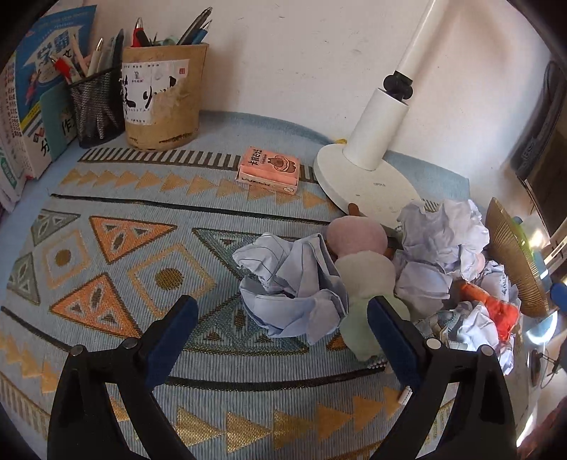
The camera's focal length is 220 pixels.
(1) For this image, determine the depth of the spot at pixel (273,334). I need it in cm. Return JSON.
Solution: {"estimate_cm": 10.8}
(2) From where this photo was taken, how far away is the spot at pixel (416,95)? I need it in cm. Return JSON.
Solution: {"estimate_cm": 23.1}
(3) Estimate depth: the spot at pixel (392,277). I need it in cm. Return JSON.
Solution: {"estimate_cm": 13.8}
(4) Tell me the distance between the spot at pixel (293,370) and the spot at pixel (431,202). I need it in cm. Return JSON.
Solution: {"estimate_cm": 33.4}
